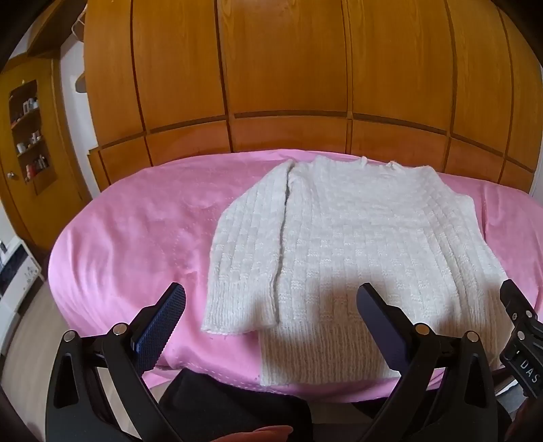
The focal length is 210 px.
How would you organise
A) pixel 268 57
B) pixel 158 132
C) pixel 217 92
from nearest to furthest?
pixel 268 57
pixel 217 92
pixel 158 132

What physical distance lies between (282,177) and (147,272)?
0.30 meters

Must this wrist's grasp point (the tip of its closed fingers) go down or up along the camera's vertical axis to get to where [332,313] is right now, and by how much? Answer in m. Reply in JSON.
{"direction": "down", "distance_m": 0.055}

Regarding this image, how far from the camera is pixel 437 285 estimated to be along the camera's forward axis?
193mm

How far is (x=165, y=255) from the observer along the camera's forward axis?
295 millimetres

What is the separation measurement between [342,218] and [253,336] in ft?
0.72

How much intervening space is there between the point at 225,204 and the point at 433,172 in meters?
0.52

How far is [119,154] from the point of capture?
2.278 feet

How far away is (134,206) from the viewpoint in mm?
433

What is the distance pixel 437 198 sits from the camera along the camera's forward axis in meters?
0.35

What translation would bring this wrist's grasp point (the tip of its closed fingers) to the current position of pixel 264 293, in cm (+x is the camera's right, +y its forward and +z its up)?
(-0.8, 9.2, -3.9)

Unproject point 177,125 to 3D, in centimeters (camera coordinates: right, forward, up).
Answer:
(-32.8, 60.6, 34.7)

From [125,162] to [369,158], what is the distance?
0.97 meters

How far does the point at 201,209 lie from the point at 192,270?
6.34 inches

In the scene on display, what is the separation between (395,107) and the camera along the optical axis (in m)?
0.46

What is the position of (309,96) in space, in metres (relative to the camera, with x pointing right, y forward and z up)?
(0.105, 0.503, 0.368)

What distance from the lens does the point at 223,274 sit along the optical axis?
25.3cm

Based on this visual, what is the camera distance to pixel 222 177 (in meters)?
0.50

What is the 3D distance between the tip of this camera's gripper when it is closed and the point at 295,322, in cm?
9.3

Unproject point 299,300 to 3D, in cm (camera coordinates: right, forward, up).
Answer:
(2.9, 21.4, -7.9)

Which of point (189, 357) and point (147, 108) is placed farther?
point (147, 108)

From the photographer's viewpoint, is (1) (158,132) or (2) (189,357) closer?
(2) (189,357)

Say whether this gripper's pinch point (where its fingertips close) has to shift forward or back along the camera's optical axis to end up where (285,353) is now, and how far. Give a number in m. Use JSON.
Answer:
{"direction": "forward", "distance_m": 0.043}

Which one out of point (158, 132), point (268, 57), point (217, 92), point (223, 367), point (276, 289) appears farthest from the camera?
point (158, 132)

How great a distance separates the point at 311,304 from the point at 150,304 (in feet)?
0.65

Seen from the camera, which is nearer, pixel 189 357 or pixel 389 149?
pixel 189 357

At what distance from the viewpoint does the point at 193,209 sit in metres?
0.40
